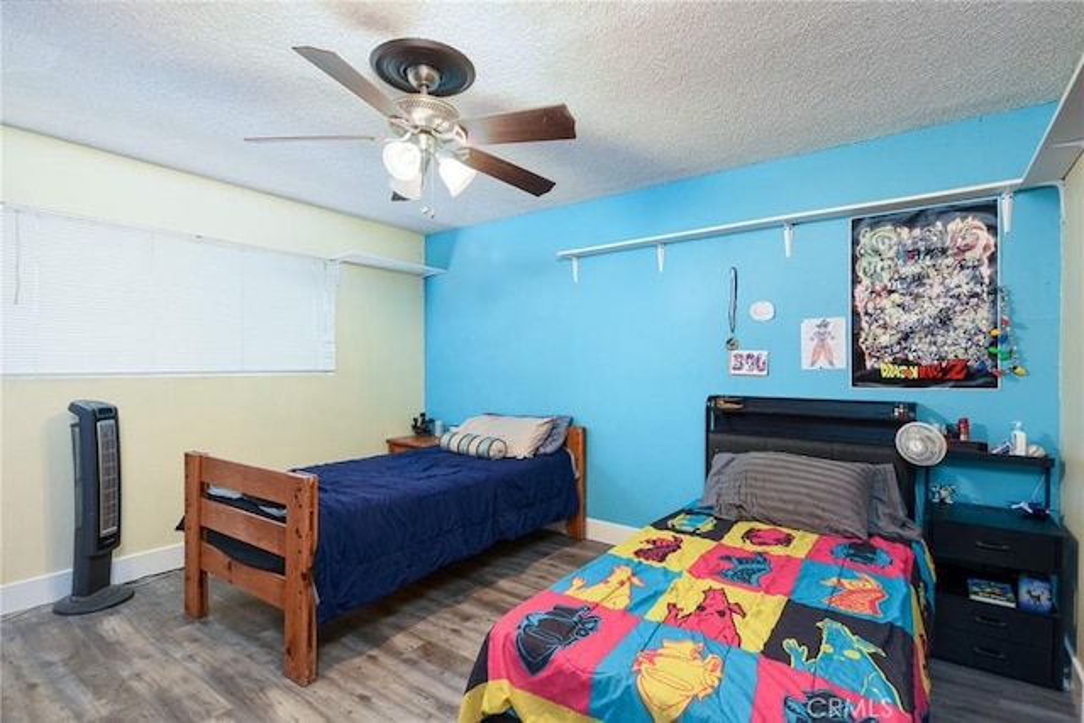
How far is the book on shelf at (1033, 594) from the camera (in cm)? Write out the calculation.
Edges: (1035, 577), (1035, 612)
Physical span ≈ 14.3 cm
Apparent span = 612 - 577 = 35 px
Focal length ≈ 520 px
Depth = focal length · physical span / apparent span = 520 · 14.3 / 35 = 212.5 cm
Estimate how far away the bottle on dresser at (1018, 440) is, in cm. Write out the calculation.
Edges: (1019, 421), (1018, 455)
Physical span ≈ 15.6 cm
Apparent span = √((1019 - 1018)² + (455 - 421)²) = 34 px
Depth = focal length · physical span / apparent span = 520 · 15.6 / 34 = 238.6 cm
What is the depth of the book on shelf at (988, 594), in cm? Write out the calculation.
Edges: (967, 587), (1015, 597)
Physical span ≈ 21.3 cm
Apparent span = √((1015 - 967)² + (597 - 587)²) = 49 px
Depth = focal length · physical span / apparent span = 520 · 21.3 / 49 = 226.0 cm
